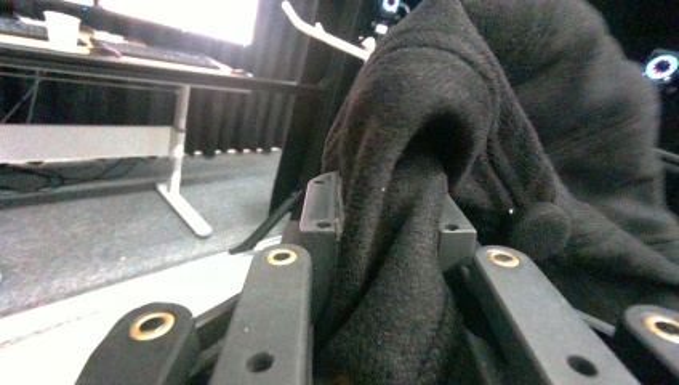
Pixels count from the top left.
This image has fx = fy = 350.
[request] Please tell me the depth of the surface at <56, 273> as seen from the camera. Report lengths in m. Answer in JSON.
[reply] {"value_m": 1.21}
[request] What's the depth of the surface at <268, 111> in this frame in m? Answer in JSON.
[reply] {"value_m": 2.53}
[request] Is the surface at <200, 156> farther from the camera than the surface at <172, 58>, or is it the other way around? Answer in JSON.
[reply] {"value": "surface at <200, 156>"}
[request] Depth estimate for the surface at <410, 254>, please. Report lengths in m. Answer in JSON.
[reply] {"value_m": 0.07}
[request] Between the surface at <56, 273> and the surface at <410, 254>, how far is it in m? Answer in JSON.
[reply] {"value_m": 1.55}
[request] For my depth test, please say which of the surface at <119, 69> and the surface at <325, 72> is the farther object. Answer in JSON.
[reply] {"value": "surface at <325, 72>"}
